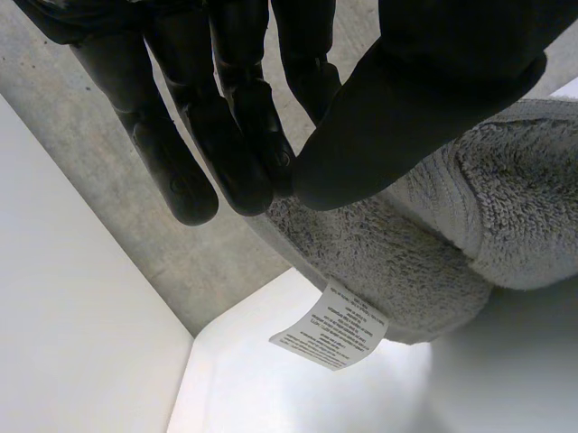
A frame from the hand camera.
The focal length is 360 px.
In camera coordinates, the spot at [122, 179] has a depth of 0.64m.
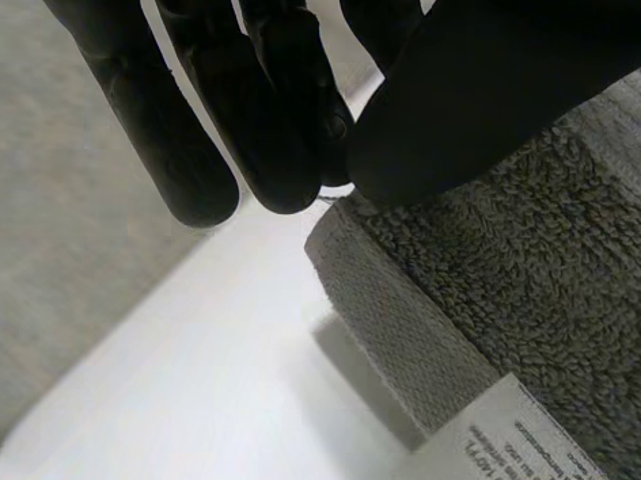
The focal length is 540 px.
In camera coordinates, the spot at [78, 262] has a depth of 0.60m.
